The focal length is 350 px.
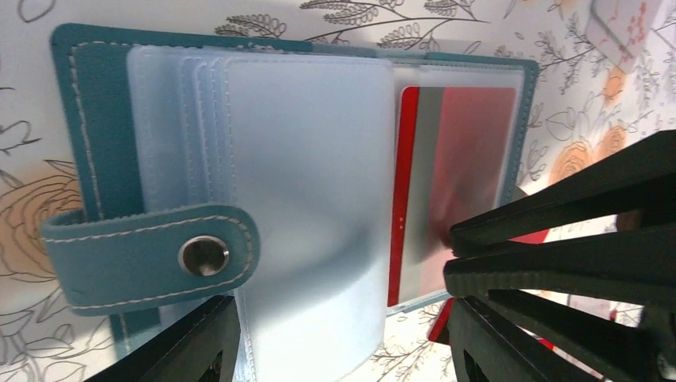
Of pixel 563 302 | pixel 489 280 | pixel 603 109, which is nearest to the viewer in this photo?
pixel 489 280

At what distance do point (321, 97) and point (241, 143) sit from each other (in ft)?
0.077

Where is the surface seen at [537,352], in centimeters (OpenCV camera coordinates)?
(3.5, 2.9, 6.1)

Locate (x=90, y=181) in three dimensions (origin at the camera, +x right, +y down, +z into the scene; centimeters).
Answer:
(-5.7, -0.2, 7.9)

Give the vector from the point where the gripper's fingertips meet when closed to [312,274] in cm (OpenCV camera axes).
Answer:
(-0.9, -1.1, 0.3)

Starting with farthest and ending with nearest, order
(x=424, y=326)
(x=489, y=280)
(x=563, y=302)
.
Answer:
(x=563, y=302) > (x=424, y=326) > (x=489, y=280)

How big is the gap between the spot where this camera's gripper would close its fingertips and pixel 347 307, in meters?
0.014

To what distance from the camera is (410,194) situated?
0.407 ft

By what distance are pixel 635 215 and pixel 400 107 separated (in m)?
0.084

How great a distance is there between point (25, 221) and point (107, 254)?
0.028 metres

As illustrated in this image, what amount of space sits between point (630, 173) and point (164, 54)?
13.1 cm

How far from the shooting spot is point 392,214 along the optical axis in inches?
4.85

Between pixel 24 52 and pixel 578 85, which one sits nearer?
pixel 24 52

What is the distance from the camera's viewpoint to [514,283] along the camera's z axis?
4.32 inches

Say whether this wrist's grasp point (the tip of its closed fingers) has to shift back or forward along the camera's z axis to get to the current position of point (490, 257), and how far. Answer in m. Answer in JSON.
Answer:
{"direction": "forward", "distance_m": 0.020}

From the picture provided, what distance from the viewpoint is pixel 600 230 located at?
0.220 metres

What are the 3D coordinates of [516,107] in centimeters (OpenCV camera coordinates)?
(7.6, -3.5, 14.6)

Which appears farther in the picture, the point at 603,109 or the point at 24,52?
the point at 603,109

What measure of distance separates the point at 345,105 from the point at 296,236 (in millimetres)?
37

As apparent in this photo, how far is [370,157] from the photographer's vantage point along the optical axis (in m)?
0.100

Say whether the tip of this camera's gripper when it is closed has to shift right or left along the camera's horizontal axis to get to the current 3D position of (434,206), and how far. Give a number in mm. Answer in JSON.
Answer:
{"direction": "right", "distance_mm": 35}

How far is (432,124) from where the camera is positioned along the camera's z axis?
11.9 cm

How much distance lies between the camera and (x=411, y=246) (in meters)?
0.135

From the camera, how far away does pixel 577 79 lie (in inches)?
6.61

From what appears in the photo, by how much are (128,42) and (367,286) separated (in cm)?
9.3

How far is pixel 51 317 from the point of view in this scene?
0.285ft

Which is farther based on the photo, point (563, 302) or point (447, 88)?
point (563, 302)
